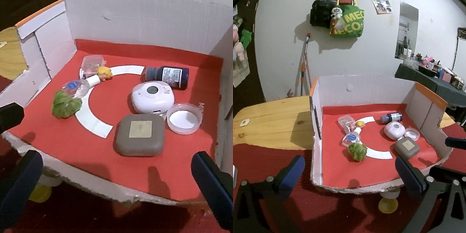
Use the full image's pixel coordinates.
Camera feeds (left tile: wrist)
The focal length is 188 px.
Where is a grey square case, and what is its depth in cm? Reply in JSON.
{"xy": [139, 135], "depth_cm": 18.0}
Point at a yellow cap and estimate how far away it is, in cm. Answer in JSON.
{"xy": [40, 193], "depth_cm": 15.8}
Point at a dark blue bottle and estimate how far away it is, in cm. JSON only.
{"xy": [166, 76], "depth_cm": 23.4}
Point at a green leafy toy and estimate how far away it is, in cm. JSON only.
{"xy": [65, 104], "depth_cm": 22.1}
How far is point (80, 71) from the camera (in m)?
0.270
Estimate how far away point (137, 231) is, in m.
0.137
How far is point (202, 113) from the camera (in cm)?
20.9
